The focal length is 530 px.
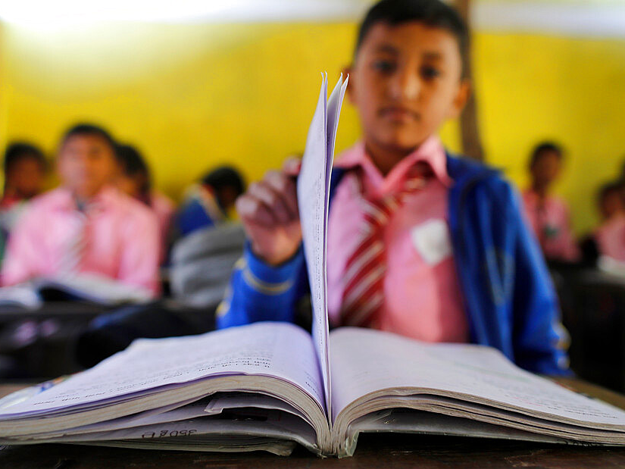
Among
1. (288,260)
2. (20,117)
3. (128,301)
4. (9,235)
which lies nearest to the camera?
(288,260)

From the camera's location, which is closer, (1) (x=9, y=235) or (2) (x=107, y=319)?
(2) (x=107, y=319)

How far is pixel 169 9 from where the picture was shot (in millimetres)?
4684

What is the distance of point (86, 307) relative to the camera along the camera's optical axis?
4.19 ft

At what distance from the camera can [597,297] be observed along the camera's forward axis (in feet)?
7.08

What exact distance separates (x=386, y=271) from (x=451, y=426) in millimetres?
504

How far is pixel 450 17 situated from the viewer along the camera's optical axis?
0.91m

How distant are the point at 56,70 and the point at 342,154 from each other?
171 inches

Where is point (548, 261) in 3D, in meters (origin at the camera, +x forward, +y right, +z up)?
(2.81, 1.27, -0.15)

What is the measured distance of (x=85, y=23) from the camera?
4.61 m

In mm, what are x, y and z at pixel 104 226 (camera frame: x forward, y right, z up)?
(2467, -954, 35)

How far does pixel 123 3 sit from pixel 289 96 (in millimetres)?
1618

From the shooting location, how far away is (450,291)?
830 millimetres

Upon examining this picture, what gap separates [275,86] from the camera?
15.4 feet

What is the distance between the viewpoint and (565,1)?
481 cm

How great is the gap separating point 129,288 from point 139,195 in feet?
8.05

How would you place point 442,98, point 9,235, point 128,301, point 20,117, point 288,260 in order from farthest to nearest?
point 20,117, point 9,235, point 128,301, point 442,98, point 288,260

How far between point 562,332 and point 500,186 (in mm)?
251

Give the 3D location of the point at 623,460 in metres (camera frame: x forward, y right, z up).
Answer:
(0.32, 0.19, -0.14)

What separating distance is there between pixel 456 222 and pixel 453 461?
1.79ft

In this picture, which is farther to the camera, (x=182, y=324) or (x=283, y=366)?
(x=182, y=324)

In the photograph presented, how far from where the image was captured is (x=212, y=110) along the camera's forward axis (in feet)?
15.2

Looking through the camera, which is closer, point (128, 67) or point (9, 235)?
point (9, 235)
